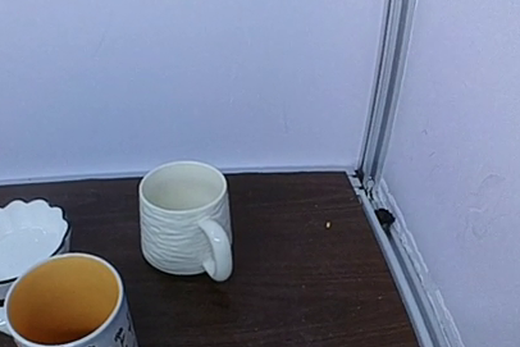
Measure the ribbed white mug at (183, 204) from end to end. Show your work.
Physical span ~ 12.2 cm
Endpoints: (182, 161), (187, 274)
Span in the image = sqrt((187 - 182)**2 + (274 - 161)**2) = 113 px
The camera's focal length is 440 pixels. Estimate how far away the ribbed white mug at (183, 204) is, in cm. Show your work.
Depth = focal length * physical span / span in the image = 440 * 12.2 / 113 = 47.5 cm
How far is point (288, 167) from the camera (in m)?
0.642
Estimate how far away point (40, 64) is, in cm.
52.5
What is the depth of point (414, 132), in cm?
50.7
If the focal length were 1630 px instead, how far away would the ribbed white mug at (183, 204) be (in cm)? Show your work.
Depth = focal length * physical span / span in the image = 1630 * 12.2 / 113 = 176.0 cm
